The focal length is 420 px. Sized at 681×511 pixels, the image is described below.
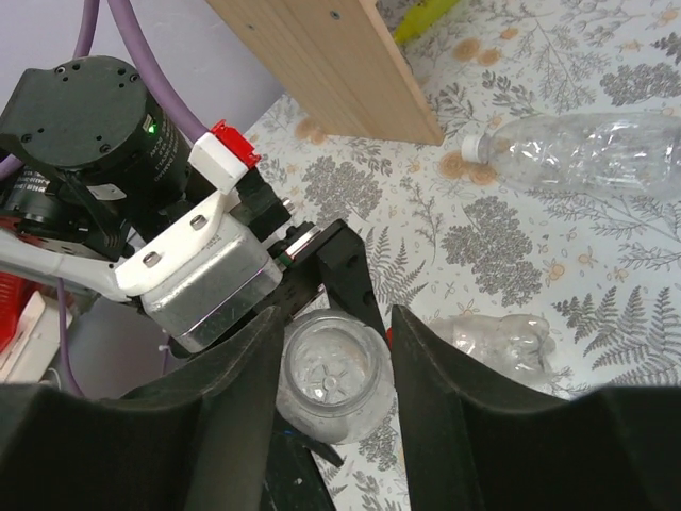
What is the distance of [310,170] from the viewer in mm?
635

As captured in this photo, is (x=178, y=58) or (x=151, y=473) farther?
(x=178, y=58)

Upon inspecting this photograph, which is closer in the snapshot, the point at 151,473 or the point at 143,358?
the point at 151,473

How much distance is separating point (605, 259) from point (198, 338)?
381mm

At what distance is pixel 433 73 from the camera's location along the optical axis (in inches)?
22.76

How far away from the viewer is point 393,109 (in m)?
0.494

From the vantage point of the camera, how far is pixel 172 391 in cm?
7.3

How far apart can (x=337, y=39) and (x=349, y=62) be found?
0.032m

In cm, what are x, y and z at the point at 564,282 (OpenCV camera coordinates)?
(21.2, 2.1, 39.3)

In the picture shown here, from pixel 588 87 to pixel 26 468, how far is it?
553mm

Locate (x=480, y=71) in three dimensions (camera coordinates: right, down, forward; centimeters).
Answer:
(18.0, -24.3, 53.7)

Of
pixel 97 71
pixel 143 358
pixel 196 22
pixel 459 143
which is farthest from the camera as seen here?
pixel 143 358

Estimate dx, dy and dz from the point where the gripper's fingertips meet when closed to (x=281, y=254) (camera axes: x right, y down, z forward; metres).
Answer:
(-0.026, -0.022, 0.044)

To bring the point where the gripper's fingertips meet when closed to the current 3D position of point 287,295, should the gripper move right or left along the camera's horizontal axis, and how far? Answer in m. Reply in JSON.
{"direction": "left", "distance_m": 0.025}

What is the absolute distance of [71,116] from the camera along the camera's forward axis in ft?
0.557

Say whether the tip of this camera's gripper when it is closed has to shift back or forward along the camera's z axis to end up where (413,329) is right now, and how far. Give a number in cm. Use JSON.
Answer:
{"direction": "back", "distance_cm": 3.5}

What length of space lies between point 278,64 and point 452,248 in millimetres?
308

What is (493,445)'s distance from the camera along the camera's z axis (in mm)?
50

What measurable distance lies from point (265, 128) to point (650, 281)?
1.997ft

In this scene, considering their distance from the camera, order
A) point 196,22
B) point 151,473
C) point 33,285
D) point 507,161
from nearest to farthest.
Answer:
1. point 151,473
2. point 507,161
3. point 196,22
4. point 33,285

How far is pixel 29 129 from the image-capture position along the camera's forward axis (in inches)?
6.66

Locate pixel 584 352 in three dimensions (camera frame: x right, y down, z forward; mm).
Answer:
(214, 81, 363)

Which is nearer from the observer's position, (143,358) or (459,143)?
(459,143)

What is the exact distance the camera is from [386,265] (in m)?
0.502

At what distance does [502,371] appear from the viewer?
0.348 m

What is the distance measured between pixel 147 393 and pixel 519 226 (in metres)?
0.429

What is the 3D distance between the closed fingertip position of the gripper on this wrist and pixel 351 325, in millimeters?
67
